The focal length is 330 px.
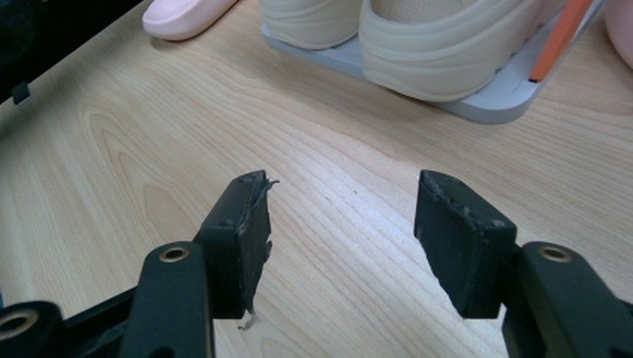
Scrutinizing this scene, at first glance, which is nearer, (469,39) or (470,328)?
(470,328)

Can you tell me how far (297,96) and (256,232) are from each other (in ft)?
0.642

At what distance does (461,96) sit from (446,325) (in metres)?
0.128

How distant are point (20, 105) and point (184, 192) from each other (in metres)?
0.328

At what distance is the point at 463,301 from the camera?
0.077 m

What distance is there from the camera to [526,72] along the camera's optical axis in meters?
0.196

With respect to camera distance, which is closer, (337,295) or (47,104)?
(337,295)

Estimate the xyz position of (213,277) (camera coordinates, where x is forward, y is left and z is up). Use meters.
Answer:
(0.073, 0.023, -0.022)

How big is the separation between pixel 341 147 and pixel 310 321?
0.111 m

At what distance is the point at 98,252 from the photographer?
235 millimetres

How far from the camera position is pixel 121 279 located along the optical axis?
0.708ft

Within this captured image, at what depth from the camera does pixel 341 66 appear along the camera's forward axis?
10.07 inches

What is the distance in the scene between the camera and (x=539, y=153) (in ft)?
0.589

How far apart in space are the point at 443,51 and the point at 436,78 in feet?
0.051

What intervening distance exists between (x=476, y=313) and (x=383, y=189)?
122 mm

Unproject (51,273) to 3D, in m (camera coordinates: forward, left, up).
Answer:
(0.237, 0.194, -0.069)

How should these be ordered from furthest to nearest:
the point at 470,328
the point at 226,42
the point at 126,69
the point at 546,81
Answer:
the point at 126,69 > the point at 226,42 > the point at 546,81 > the point at 470,328

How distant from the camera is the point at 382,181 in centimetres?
19.8

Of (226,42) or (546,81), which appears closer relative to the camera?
(546,81)

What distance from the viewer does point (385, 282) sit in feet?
0.548

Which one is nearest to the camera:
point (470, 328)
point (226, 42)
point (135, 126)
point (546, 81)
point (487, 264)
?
point (487, 264)

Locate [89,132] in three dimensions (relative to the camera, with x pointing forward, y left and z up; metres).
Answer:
(0.323, 0.227, 0.046)

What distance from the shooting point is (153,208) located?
0.791 feet
